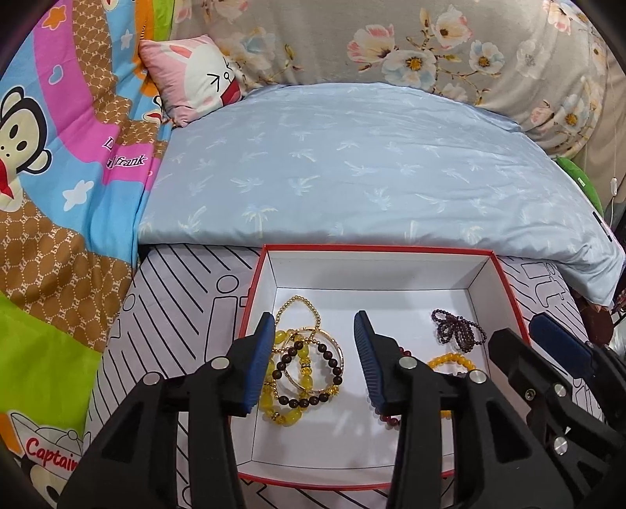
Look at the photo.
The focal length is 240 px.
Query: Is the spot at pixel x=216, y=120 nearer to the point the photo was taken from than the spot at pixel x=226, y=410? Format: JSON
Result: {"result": false}
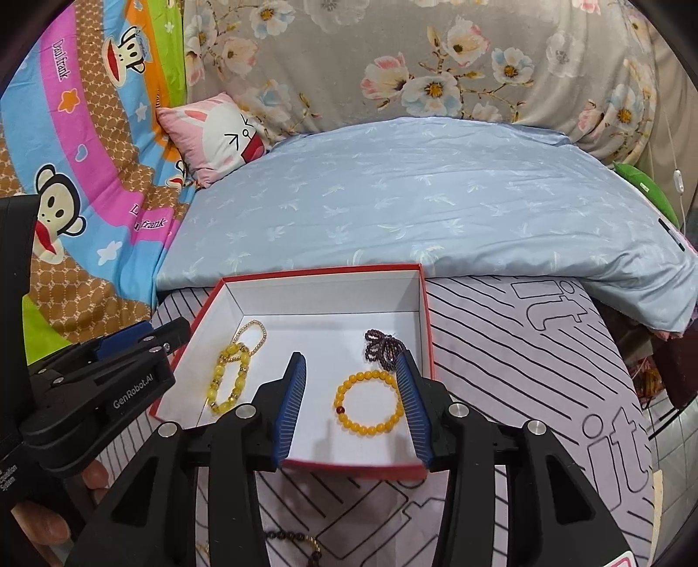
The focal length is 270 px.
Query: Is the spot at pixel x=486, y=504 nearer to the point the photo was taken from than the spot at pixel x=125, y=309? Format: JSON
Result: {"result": true}
